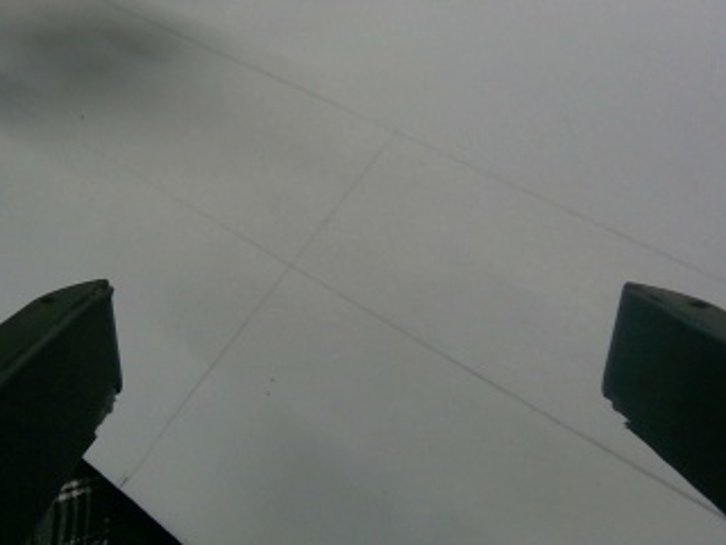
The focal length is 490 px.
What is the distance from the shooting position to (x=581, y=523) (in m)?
0.176

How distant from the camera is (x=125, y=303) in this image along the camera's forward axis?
203mm

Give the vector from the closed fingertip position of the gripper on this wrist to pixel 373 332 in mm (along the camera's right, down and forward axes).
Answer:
(6, 18, 91)

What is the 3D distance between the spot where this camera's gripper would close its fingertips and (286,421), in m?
0.092

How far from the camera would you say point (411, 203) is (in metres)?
0.235

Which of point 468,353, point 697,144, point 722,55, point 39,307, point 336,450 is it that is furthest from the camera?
point 722,55

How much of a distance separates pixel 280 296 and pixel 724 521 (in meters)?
0.177

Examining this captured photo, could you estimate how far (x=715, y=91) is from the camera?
0.916 ft

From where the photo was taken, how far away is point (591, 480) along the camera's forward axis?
0.183 meters

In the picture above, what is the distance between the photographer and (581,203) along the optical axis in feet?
0.788

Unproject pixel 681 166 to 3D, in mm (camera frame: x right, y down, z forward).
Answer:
(153, -51, 254)

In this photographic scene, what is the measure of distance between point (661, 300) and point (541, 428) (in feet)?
0.386

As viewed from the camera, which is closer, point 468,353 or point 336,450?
point 336,450

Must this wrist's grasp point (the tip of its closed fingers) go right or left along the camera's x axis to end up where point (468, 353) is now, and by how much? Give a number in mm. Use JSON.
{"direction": "right", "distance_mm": 44}

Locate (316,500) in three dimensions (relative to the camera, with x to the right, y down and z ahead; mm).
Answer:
(-17, 80, 173)

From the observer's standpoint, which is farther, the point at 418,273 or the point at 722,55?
the point at 722,55

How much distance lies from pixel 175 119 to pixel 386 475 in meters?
0.202

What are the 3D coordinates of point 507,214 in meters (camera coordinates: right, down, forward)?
(0.066, -0.027, 0.235)

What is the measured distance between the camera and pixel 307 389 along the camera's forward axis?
0.626 feet

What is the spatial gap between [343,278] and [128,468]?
0.112 m

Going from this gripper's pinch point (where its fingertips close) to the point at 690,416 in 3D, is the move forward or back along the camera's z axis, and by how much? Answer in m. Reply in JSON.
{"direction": "back", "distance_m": 0.032}

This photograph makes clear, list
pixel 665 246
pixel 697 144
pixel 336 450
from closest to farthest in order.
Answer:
pixel 336 450
pixel 665 246
pixel 697 144

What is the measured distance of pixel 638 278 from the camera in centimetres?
22.3

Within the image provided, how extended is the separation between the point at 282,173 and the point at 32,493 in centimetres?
19.4

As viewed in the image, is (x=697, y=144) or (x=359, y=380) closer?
(x=359, y=380)

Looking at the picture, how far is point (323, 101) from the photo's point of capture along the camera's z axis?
0.862 feet

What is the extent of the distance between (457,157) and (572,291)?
3.29 inches
